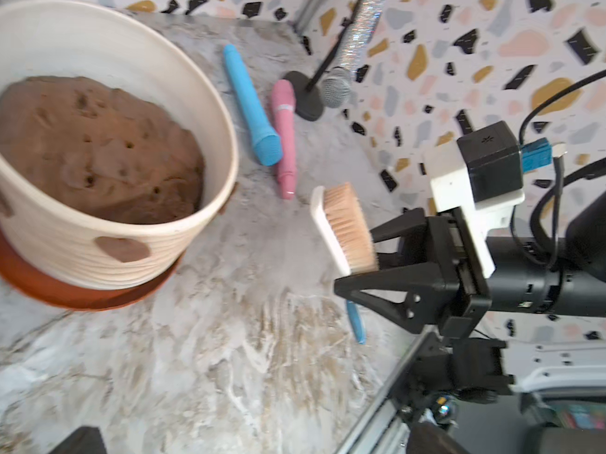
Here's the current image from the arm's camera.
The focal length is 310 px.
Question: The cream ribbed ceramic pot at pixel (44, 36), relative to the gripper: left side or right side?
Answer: left

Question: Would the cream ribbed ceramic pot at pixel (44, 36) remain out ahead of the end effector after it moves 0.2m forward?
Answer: yes

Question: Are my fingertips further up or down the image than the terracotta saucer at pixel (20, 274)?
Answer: down

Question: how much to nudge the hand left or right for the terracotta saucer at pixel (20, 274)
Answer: left 23.8cm

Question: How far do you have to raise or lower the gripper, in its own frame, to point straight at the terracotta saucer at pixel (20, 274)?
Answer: down 6.3cm

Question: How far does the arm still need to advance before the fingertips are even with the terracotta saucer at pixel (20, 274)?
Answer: roughly 21.4cm

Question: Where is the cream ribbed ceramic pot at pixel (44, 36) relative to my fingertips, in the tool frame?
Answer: left 17.9cm / up 12.9cm / forward 25.4cm

